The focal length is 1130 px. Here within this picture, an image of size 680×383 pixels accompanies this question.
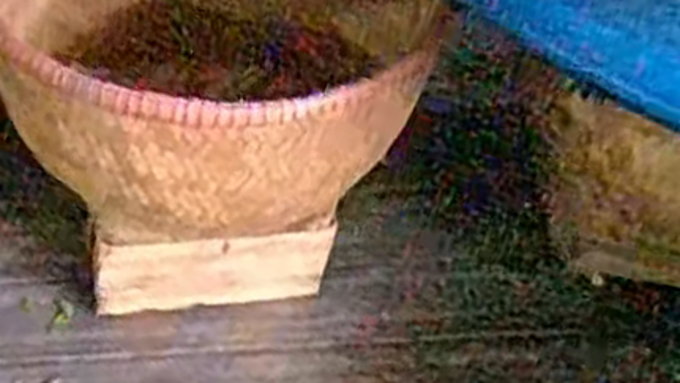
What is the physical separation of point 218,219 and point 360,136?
0.086 meters

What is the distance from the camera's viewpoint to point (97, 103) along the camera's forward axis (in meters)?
0.531

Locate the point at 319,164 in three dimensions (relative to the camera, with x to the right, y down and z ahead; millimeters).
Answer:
(-11, -14, 578)

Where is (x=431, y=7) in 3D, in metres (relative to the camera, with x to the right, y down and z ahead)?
(0.055, -0.114, 0.706)

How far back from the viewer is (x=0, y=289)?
0.711 m

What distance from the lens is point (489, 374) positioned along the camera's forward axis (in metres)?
0.676

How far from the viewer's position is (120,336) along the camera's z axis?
69.4 cm

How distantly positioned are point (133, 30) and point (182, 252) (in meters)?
0.171

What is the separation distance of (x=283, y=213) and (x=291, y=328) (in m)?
0.132

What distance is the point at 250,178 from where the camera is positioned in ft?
1.841

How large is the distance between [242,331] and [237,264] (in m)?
0.042

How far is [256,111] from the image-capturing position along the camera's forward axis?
52.6 centimetres

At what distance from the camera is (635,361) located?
26.88 inches

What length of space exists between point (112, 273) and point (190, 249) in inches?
1.93

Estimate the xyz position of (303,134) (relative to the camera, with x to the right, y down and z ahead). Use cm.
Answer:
(-1.8, -2.7, 54.9)

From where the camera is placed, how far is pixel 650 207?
679mm

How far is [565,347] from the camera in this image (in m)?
0.691

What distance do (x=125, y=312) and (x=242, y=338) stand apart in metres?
0.076
